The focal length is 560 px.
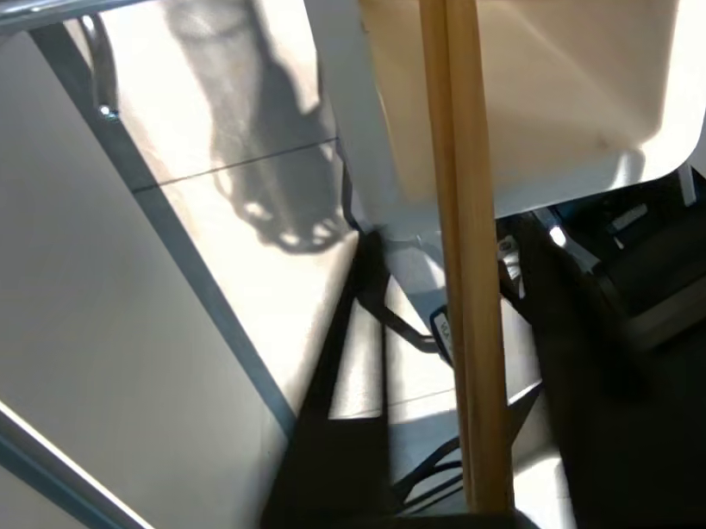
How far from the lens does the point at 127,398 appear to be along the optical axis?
534mm

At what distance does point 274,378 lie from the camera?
1062mm

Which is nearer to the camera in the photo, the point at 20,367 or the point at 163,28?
the point at 20,367

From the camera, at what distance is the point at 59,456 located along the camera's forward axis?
16.77 inches

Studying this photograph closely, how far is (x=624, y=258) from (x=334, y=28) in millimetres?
376

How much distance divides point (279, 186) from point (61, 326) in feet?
1.296

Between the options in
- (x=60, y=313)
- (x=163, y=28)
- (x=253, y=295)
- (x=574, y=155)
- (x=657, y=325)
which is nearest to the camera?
(x=574, y=155)

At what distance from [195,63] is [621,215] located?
0.516 meters

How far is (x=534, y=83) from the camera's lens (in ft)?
0.403

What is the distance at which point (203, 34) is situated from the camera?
2.156ft

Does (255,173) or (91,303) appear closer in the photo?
(91,303)

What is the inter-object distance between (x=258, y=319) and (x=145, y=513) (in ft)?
1.585

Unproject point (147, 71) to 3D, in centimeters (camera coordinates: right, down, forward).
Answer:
(-23.9, -22.5, 67.5)

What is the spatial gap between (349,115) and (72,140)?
1.779 feet

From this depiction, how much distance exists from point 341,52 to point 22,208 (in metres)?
0.447

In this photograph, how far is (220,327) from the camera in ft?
2.737

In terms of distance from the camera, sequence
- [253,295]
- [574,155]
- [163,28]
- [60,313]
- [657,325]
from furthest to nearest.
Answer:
[253,295]
[163,28]
[60,313]
[657,325]
[574,155]

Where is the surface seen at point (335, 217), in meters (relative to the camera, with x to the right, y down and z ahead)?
(-0.028, -0.071, 0.860)

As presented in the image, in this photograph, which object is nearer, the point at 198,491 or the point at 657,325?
the point at 657,325

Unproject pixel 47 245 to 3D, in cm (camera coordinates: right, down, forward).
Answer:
(-25.2, -1.5, 48.5)

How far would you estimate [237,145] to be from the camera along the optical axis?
757 mm

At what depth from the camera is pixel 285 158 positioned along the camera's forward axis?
0.779 metres

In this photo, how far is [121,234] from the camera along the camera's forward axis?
24.16 inches
